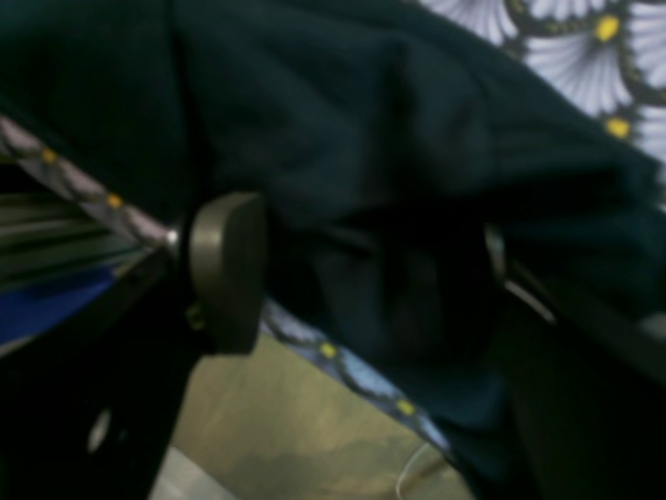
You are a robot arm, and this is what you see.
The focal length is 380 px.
Question: Which is farther from the spot the photo was taken from, the point at 637,46 or the point at 286,421?
Answer: point at 286,421

Question: What's the straight distance from the point at 16,99 over to the point at 279,310 (centimetres)? Just the number.
Answer: 12.9

Question: How far off is the point at 291,112 from whoever took this picture (centimetres)? Just the number.
Answer: 11.1

Question: If I'm looking through this camera, how far away is the point at 279,310 (centimetres)? Just the number.
Answer: 15.7

Question: Camera distance of the point at 336,117 (centimetres)? Just the number.
Answer: 10.8

Question: Range to the point at 232,28 (centimetres)? Just the number.
Answer: 11.2

Question: Roughly how far is the point at 286,421 from the point at 336,117 in the actual scene (centimetres)? Just the number.
Answer: 109.1

